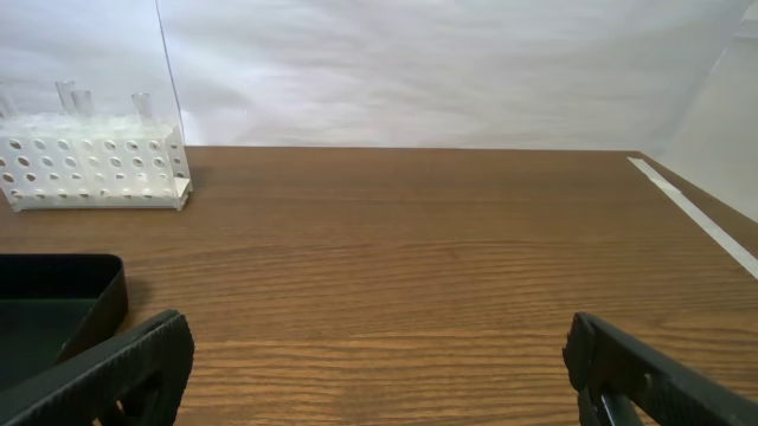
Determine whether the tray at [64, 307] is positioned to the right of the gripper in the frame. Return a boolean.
False
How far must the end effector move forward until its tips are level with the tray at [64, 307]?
0.136 meters
